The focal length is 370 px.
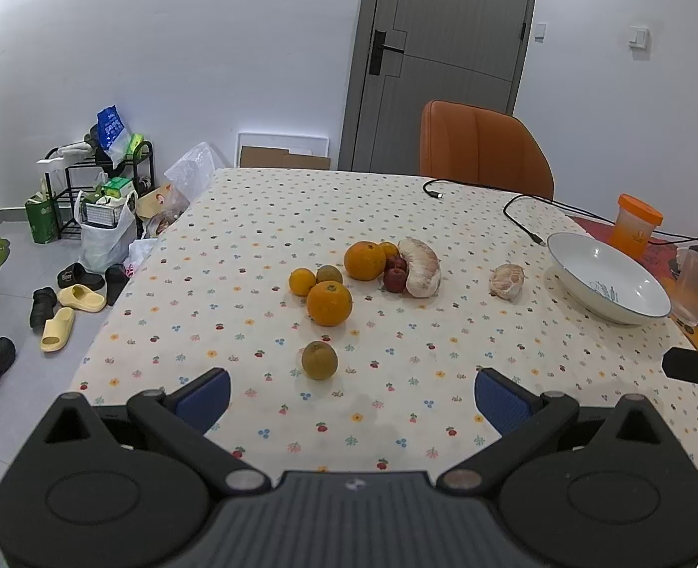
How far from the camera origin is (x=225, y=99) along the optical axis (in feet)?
5.148

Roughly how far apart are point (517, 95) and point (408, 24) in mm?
681

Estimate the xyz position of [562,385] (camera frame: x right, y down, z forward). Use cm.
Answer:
(18.5, 8.9, 27.7)

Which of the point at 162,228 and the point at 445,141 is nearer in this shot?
the point at 445,141

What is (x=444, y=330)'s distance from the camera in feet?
1.071

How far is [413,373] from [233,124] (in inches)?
67.72

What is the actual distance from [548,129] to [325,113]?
3.488 feet

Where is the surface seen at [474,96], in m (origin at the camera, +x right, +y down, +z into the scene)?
(0.637, -0.955, 1.655)

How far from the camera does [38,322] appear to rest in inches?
43.21

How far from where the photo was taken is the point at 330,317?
0.301m

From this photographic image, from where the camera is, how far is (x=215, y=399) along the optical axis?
4.78 inches

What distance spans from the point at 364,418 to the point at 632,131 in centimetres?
131.8

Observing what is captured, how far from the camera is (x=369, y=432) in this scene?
0.754 feet

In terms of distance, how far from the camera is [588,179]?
3.866ft

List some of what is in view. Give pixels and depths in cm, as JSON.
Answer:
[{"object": "flowered tablecloth", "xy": [269, 229], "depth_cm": 44.4}, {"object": "orange chair", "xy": [484, 149], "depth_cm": 86.4}, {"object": "small greenish-brown fruit", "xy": [319, 360], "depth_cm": 25.4}]

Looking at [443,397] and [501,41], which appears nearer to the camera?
[443,397]

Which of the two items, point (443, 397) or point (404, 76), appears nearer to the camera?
point (443, 397)

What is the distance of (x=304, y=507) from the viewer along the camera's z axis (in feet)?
0.171
